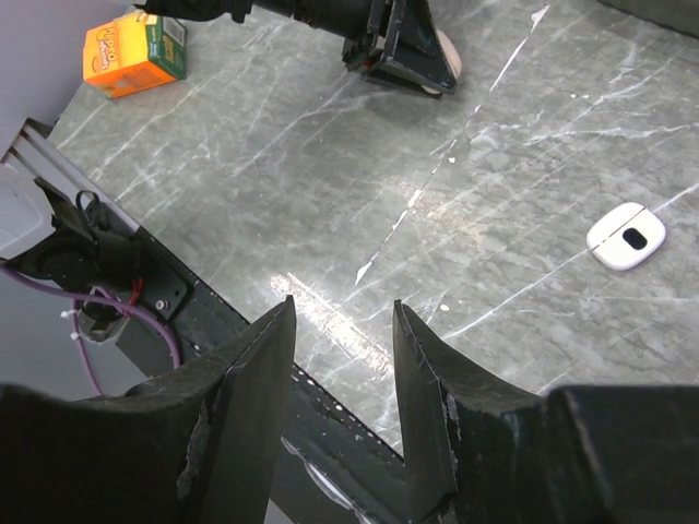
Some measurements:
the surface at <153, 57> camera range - 50 centimetres
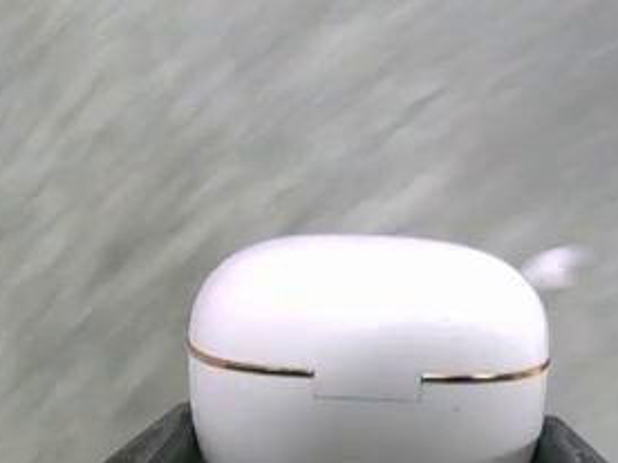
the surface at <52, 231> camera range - 34 centimetres
